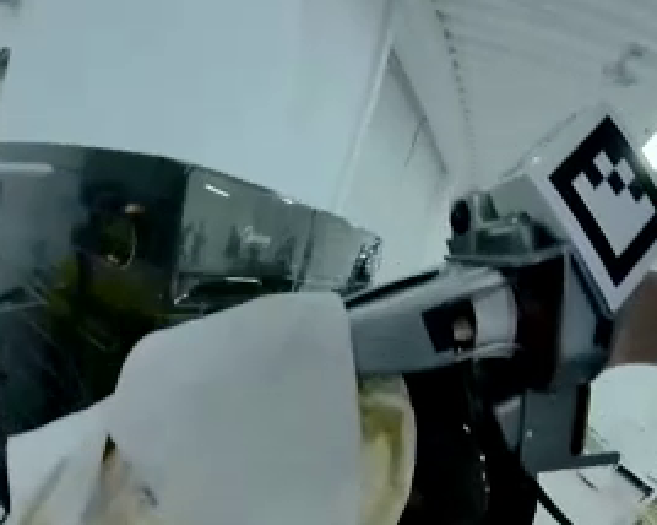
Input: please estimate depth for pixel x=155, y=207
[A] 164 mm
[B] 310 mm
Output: [B] 310 mm
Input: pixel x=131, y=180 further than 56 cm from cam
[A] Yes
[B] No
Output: [B] No
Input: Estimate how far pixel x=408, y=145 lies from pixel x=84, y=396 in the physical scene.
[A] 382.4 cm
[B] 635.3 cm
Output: [A] 382.4 cm
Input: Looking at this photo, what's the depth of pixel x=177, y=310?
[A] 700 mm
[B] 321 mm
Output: [B] 321 mm
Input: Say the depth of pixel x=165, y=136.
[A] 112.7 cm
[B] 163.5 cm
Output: [A] 112.7 cm
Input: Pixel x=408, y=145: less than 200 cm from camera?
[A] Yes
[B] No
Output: [B] No
